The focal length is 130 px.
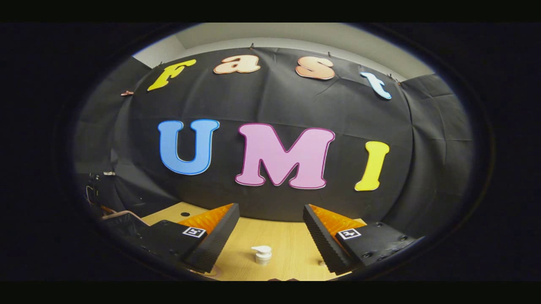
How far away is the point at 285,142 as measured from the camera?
467 millimetres

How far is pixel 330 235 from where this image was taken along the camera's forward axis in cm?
7.2

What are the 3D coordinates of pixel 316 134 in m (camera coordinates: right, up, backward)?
(0.175, 0.120, -0.457)

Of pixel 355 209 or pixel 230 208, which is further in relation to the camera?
pixel 355 209

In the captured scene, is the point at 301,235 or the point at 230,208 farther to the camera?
the point at 301,235

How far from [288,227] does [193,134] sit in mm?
686

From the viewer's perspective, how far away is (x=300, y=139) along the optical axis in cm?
46.3

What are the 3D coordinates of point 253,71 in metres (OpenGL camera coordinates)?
(-0.075, 0.453, -0.414)

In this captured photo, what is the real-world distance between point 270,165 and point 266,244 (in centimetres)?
40.2

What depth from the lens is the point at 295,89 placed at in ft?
1.401

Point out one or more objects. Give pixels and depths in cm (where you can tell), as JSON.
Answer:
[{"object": "pale wooden table", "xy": [287, 244], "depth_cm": 45.1}, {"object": "plain ceiling", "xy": [296, 36]}]

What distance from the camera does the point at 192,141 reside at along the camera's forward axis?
46.6 centimetres

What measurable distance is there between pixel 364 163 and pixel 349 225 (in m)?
0.542

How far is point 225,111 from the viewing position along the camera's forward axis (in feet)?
1.463

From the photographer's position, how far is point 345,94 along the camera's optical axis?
41.6 cm

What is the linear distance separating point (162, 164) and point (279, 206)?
655 mm

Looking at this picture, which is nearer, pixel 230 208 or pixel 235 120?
pixel 230 208

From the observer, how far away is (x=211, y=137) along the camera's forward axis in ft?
1.514
